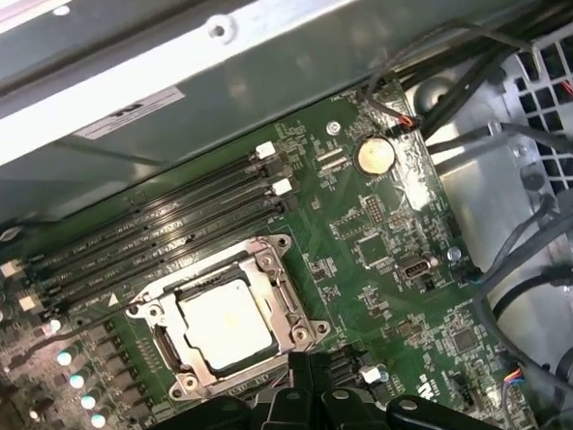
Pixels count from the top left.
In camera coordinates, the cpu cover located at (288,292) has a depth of 215 mm.
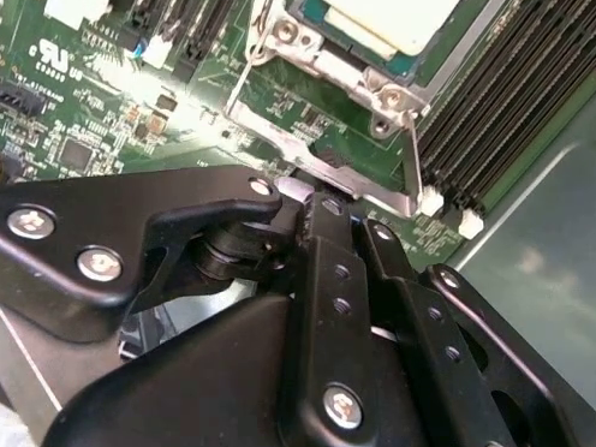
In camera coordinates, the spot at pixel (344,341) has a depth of 75 mm.
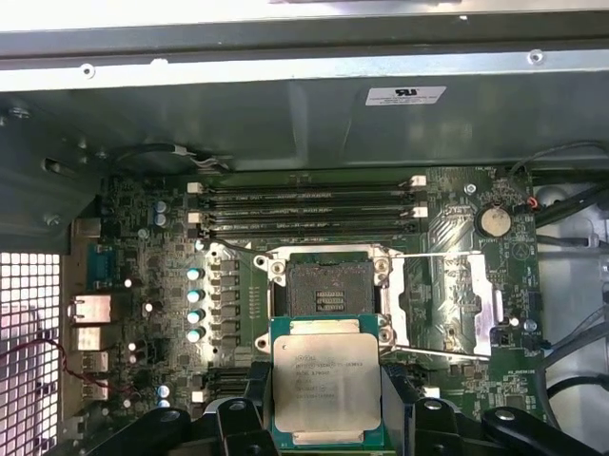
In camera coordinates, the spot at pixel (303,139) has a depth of 203 mm.
